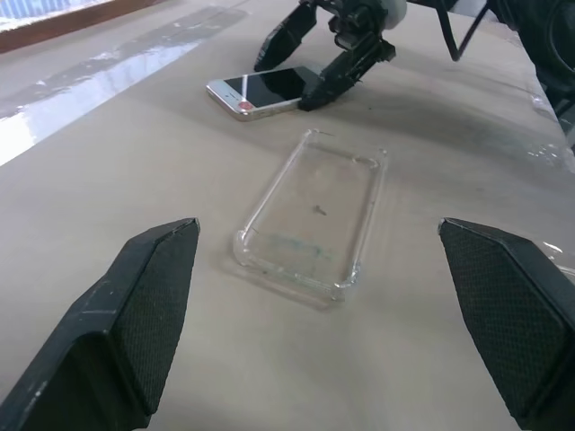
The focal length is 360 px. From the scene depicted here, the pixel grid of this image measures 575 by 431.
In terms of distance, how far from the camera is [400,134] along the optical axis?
269mm

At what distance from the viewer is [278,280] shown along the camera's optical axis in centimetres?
15.1

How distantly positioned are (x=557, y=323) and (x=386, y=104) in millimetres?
276

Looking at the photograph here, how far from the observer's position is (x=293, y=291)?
148mm

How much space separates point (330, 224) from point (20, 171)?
6.37 inches

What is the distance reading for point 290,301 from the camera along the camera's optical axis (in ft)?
0.471

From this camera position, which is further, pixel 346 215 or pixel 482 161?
pixel 482 161

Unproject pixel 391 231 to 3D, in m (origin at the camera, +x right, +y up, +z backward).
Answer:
(0.054, -0.008, -0.185)

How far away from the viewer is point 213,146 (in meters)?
0.222

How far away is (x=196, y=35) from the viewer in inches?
15.03

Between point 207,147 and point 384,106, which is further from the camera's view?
point 384,106

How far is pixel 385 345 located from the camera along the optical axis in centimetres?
13.3

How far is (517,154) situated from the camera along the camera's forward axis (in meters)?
0.277

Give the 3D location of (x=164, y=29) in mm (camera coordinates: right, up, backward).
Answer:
(-133, 203, -379)

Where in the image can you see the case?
(314, 211)

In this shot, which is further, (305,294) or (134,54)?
(134,54)

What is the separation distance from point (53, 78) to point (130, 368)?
0.281 meters

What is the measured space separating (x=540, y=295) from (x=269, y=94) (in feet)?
0.822
